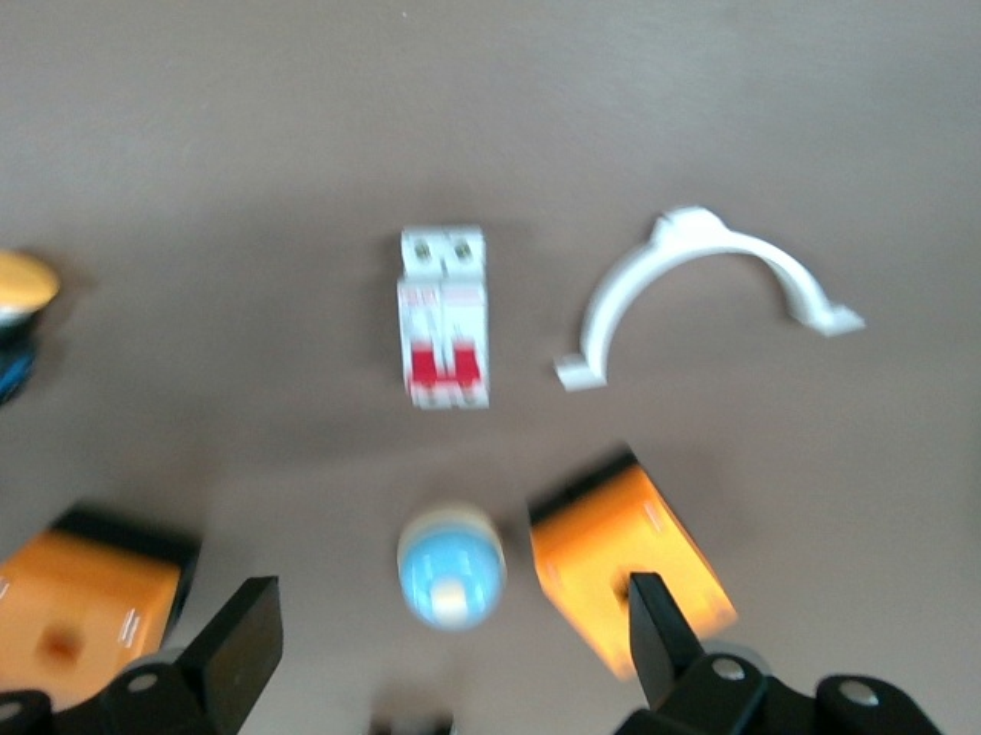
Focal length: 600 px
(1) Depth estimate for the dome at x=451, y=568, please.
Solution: 12.8 inches.
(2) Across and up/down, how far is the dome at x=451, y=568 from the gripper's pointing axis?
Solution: Left 0.4 inches, then down 2.7 inches.
